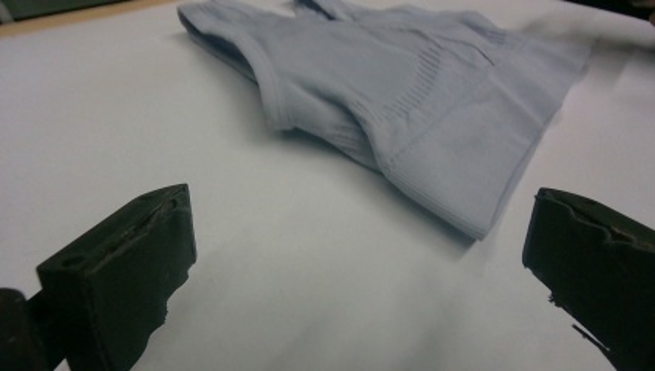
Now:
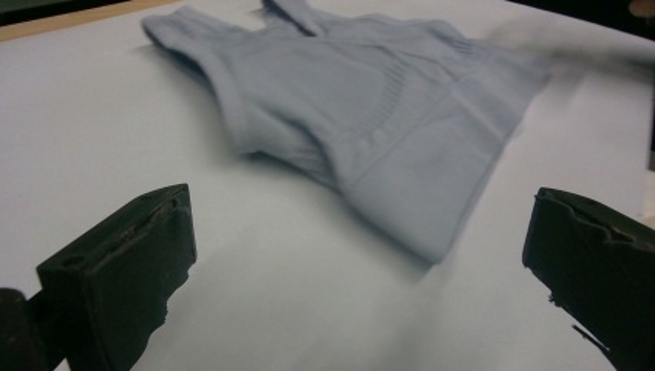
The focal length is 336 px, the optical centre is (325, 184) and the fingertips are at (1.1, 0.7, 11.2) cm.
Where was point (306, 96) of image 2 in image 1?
[342, 76]
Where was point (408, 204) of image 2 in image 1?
[448, 181]
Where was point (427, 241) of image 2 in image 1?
[468, 218]
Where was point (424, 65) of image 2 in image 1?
[460, 49]
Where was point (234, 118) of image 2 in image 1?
[270, 94]
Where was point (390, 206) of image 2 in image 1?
[429, 181]
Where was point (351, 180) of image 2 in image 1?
[390, 155]
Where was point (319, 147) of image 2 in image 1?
[356, 123]
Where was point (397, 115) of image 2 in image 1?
[434, 96]
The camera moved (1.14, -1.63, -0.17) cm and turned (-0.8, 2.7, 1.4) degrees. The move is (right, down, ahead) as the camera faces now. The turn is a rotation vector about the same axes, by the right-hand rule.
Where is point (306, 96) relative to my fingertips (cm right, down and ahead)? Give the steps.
In image 1: (342, 76)
Lens distortion: small
With the camera's turn undone = (342, 76) rotated by (0.8, -2.7, -1.4) degrees = (323, 71)
Shift in y = 71 − 96 = -25 px
Pixels from centre = 71 − 184 = -113 px
Depth = (focal length × move down − pixels from centre × move ahead) / shift = (336 × (-1.63) − (-113) × (-0.17)) / (-25) = (-547.68 − 19.21) / (-25) = -566.89 / (-25) = 22.7 cm
Right of the camera = (x − centre x) × depth / focal length = (306 − 325) × 22.7 / 336 = -1.3 cm
Down from the camera = (y − centre y) × depth / focal length = (96 − 184) × 22.7 / 336 = -5.9 cm
Offset = (right, down, depth) − fingertips = (-1.3, -5.9, 22.7) − (1.1, 0.7, 11.2) = (-2.4, -6.6, 11.5) cm
Would the fingertips close on that exact spot? no
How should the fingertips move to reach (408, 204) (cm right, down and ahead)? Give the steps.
In image 1: (448, 181)
Lens distortion: small
With the camera's turn undone = (448, 181) rotated by (0.8, -2.7, -1.4) degrees = (430, 174)
Shift in y = 174 − 204 = -30 px
Pixels from centre = 174 − 184 = -10 px
Depth = (focal length × move down − pixels from centre × move ahead) / shift = (336 × (-1.63) − (-10) × (-0.17)) / (-30) = (-547.68 − 1.7) / (-30) = -549.38 / (-30) = 18.3 cm
Right of the camera = (x − centre x) × depth / focal length = (408 − 325) × 18.3 / 336 = 4.5 cm
Down from the camera = (y − centre y) × depth / focal length = (204 − 184) × 18.3 / 336 = 1.1 cm
Offset = (right, down, depth) − fingertips = (4.5, 1.1, 18.3) − (1.1, 0.7, 11.2) = (3.4, 0.4, 7.1) cm
Would the fingertips close on that exact spot? no
